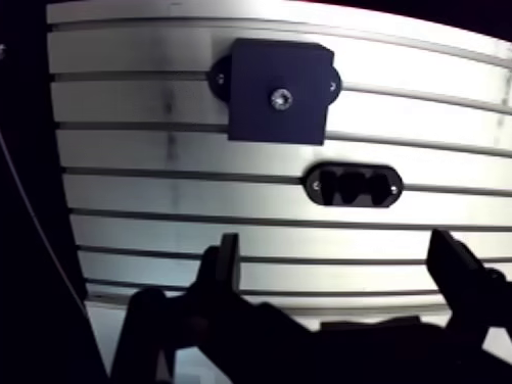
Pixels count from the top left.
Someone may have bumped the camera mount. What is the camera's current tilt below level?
roughly 63°
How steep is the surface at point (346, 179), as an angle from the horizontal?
roughly 32°
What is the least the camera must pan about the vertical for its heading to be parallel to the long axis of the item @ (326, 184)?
roughly 90°
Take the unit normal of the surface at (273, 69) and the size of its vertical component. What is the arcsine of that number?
roughly 89°
